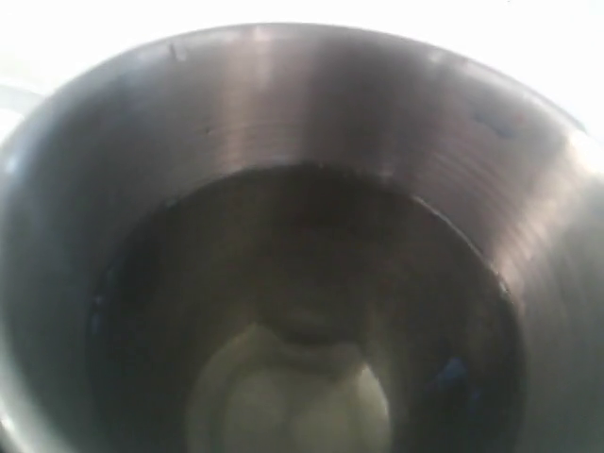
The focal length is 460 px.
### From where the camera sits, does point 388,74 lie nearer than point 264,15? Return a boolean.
True

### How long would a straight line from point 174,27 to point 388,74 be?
~0.301m.

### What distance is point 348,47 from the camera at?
~0.089m.

